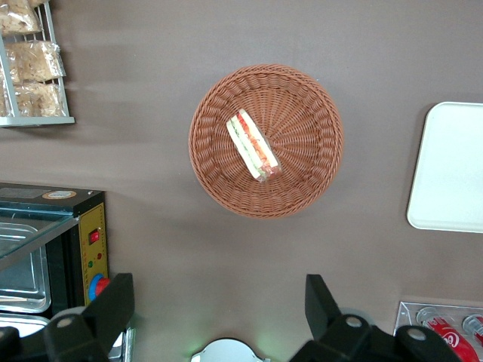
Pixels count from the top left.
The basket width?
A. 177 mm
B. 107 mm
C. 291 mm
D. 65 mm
C

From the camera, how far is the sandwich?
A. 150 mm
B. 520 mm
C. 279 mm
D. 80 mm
B

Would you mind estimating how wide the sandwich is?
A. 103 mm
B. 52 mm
B

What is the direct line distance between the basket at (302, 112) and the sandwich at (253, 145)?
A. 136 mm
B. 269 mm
A

